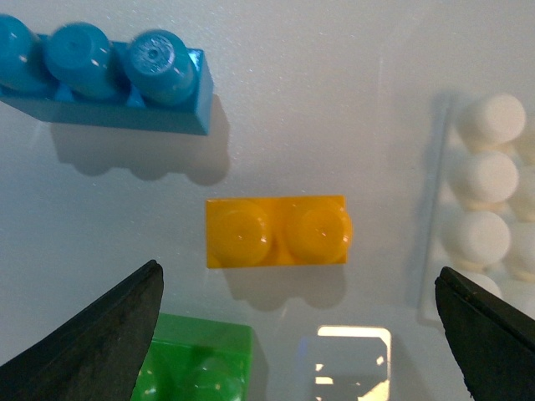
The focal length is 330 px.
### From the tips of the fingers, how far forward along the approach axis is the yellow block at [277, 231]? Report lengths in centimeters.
Around 4.0 cm forward.

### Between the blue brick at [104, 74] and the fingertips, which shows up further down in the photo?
The fingertips are further down in the photo.

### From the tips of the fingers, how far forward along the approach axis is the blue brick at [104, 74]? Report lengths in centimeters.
Around 6.8 cm forward.

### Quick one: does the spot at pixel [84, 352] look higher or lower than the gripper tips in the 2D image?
In the 2D image, the spot at pixel [84, 352] appears lower than the gripper tips.

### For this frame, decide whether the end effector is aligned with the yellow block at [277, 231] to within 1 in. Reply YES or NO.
YES

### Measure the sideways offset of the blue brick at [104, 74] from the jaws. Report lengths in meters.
Roughly 0.076 m left.

